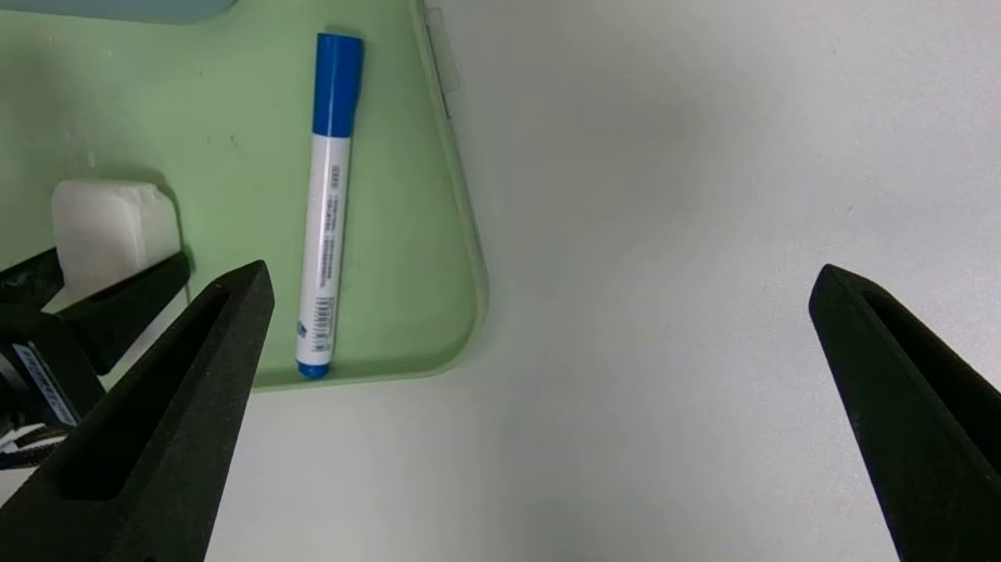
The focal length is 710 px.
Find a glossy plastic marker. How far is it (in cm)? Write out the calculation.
Position in the image: (326, 207)
Edge pixels: (317, 379), (340, 34)
Size in pixels = √((340 − 317)² + (379 − 34)²) = 346 px
Actual size ≈ 14.5 cm
Distance = focal length × actual size / size in pixels = 710 × 14.5 / 346 = 29.8 cm
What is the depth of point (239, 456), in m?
0.369
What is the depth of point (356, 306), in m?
0.312
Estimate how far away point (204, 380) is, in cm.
9.1
